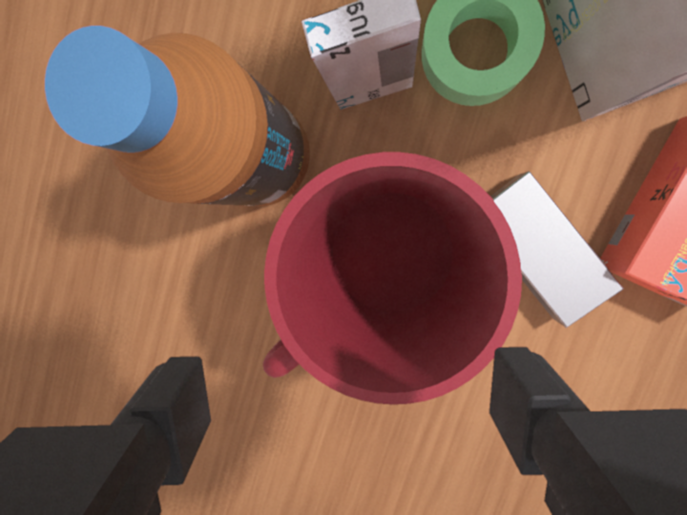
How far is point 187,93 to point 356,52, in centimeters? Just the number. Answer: 6.7
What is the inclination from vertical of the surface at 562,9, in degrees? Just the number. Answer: 0
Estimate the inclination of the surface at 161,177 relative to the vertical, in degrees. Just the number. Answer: 32
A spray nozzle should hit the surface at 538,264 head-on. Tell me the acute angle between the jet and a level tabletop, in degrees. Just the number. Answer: 90
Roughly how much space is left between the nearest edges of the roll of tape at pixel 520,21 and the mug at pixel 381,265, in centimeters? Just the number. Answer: 4.8
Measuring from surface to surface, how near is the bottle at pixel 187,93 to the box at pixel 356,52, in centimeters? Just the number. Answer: 2.3
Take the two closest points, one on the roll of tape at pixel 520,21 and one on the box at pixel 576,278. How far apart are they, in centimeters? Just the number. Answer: 4.0
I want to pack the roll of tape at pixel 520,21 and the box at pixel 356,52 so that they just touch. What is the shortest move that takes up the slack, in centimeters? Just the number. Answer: 0.8
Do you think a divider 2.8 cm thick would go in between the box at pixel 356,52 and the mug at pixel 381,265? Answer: Yes.
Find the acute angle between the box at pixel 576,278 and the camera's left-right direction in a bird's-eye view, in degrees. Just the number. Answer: 51
